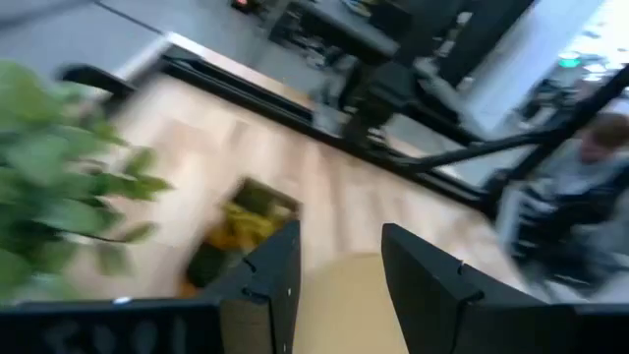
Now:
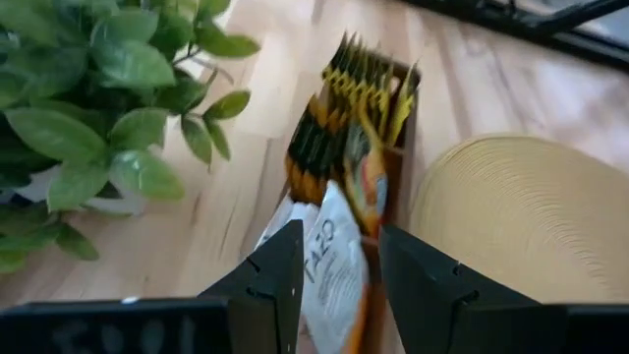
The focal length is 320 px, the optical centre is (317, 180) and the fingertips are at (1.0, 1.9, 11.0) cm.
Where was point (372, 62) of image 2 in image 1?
[267, 194]
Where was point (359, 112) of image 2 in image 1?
[249, 236]
